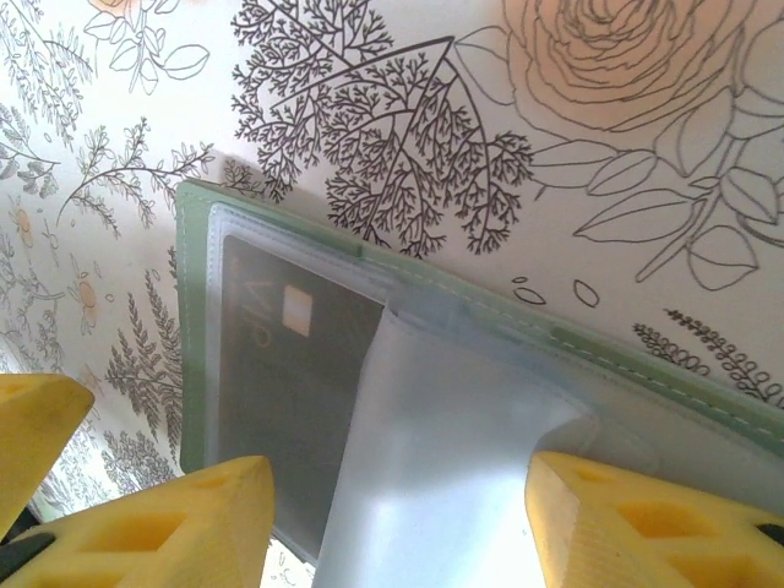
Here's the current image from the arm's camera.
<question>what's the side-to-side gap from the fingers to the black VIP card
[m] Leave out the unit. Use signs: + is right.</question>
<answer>-0.024</answer>
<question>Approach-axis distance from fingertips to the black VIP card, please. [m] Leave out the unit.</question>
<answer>0.031</answer>
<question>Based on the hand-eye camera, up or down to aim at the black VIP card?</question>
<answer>up</answer>
